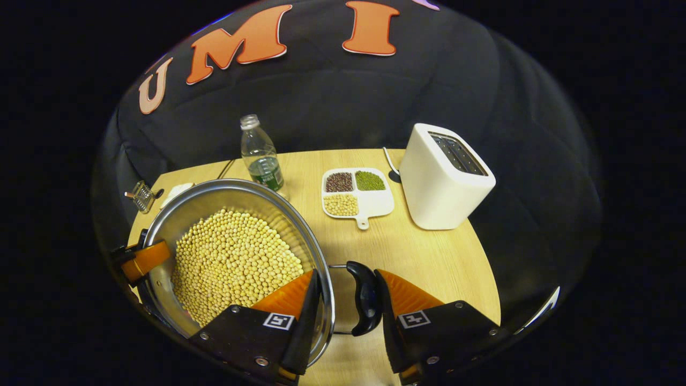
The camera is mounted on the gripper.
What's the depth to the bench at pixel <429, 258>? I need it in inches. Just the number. 10.6
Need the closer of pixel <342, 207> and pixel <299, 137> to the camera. pixel <342, 207>
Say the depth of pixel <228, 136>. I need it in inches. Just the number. 18.7
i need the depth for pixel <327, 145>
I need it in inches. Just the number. 22.4
